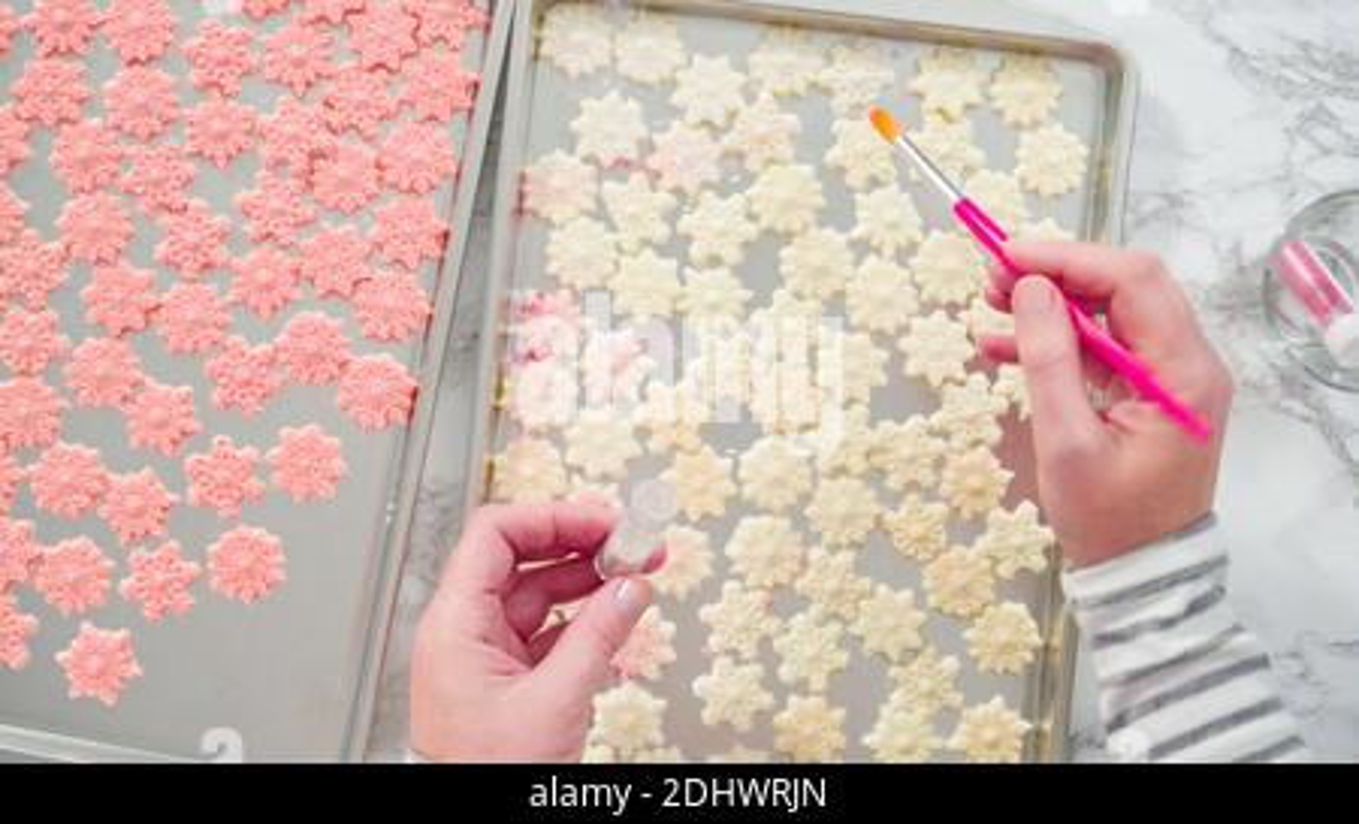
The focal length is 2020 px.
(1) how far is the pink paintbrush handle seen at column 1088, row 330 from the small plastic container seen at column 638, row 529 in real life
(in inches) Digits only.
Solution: 8.1
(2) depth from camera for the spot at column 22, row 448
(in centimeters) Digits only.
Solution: 94.8
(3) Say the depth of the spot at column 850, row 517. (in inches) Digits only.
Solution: 37.6
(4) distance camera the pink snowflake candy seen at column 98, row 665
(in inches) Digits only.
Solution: 36.7
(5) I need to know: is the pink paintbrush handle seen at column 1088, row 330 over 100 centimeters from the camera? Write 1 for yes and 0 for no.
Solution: 0
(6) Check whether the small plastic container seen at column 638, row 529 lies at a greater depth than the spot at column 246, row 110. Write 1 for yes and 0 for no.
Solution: 0
